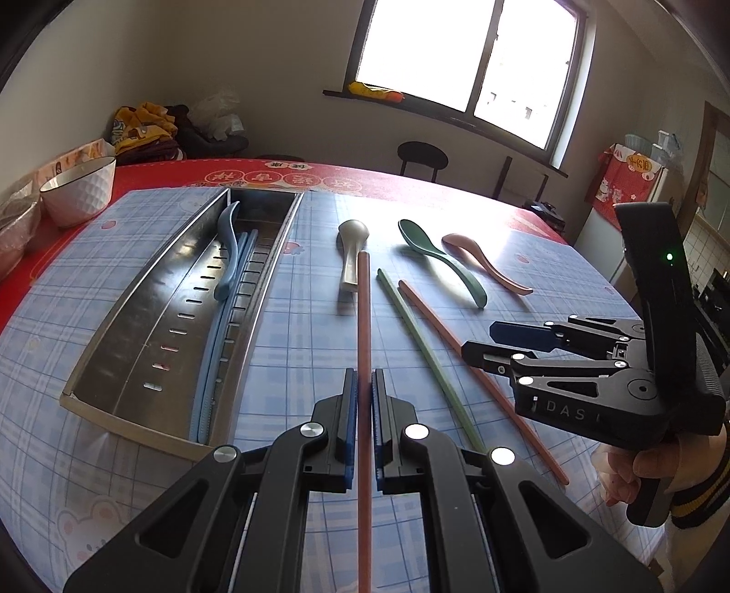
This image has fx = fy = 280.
The z-distance from the camera to the spot at <415, 404> is 16.6 centimetres.
Looking through the camera, the spot at <524, 194> is about 146.5 centimetres away.
The real-world distance between the spot at <194, 93> and the spot at <524, 194> is approximately 187.6 centimetres.
Of the spot at <284, 276> and the spot at <578, 180>, nearest the camera position is the spot at <284, 276>.
From the spot at <523, 437> to the spot at <578, 180> it is 207.0 centimetres.
Comparing the spot at <194, 93> and the spot at <290, 328>, the more distant object is the spot at <194, 93>.
The camera is separated from the spot at <523, 437> by 15.5 centimetres.
